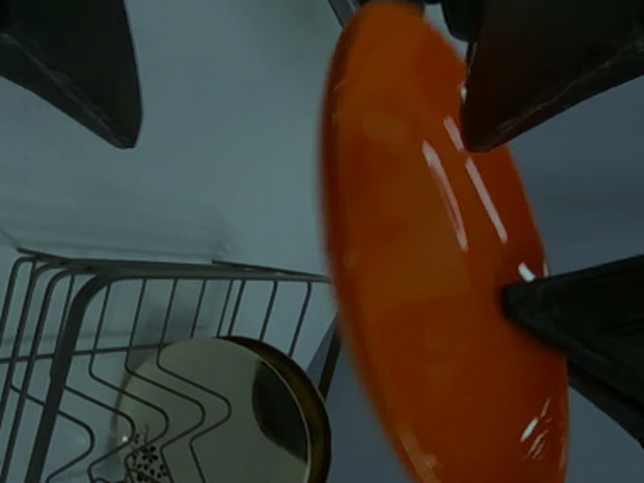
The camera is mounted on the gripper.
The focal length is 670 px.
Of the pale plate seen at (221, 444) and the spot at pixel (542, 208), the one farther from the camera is the spot at pixel (542, 208).
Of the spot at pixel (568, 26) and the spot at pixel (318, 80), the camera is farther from the spot at pixel (318, 80).
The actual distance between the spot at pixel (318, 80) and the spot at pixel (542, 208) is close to 32.0 centimeters.
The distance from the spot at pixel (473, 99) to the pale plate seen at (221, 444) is 39.0 centimeters.
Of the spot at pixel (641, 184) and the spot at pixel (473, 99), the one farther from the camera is the spot at pixel (641, 184).
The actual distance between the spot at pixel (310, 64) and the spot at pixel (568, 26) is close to 48.9 centimeters.
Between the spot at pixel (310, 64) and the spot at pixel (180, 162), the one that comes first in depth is the spot at pixel (180, 162).
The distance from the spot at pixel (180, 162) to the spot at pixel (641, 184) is 50.9 centimeters.
